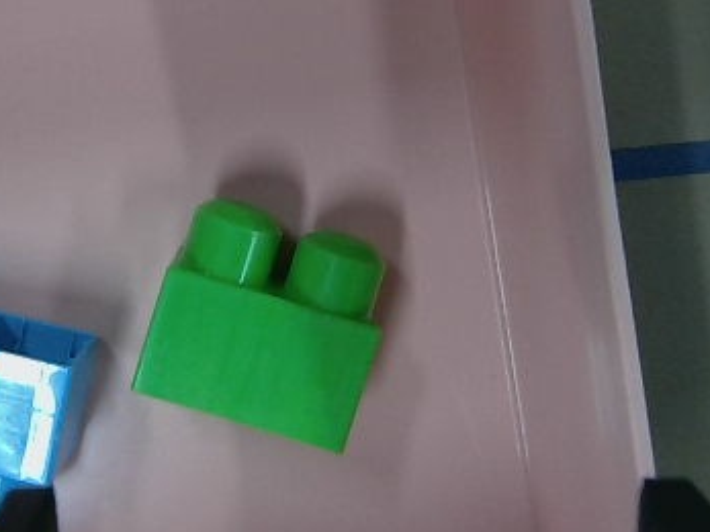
Question: can u tell if the green block is left or right of gripper
Format: JSON
Answer: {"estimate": "left"}

Question: How much approach distance remains between the fingertips and the green block? I need it in cm. Format: JSON
Answer: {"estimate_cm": 10.9}

